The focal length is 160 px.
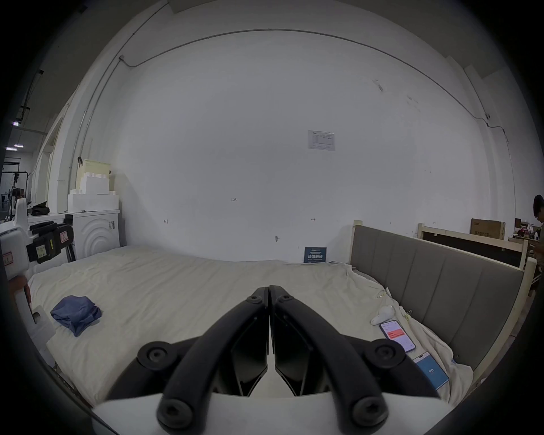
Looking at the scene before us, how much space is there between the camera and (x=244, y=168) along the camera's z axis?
1.186 metres

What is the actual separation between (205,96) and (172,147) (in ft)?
1.876

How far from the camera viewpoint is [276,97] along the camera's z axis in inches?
44.59

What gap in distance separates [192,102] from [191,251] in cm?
137.2

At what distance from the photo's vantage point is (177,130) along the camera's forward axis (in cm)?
116.8

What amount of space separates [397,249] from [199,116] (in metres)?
1.708

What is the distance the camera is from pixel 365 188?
117.4 centimetres

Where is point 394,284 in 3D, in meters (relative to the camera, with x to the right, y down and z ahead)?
(0.557, 0.302, 0.554)

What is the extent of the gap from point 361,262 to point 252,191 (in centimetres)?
92.1

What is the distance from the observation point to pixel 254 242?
1221mm

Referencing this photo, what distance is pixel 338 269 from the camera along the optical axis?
97.0cm

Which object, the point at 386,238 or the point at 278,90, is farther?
the point at 278,90

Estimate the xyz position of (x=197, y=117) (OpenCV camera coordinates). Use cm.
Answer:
(-67.0, -89.3, 115.7)

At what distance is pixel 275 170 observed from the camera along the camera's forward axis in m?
1.184

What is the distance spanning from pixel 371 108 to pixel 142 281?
219.8 centimetres

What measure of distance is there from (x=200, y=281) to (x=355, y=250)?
1.022 meters

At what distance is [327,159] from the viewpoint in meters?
1.168

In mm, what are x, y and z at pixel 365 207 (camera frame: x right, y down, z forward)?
(765, -87, 1184)

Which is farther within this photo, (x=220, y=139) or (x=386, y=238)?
(x=220, y=139)

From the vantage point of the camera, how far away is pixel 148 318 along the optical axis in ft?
1.284

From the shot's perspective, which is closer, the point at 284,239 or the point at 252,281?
the point at 252,281
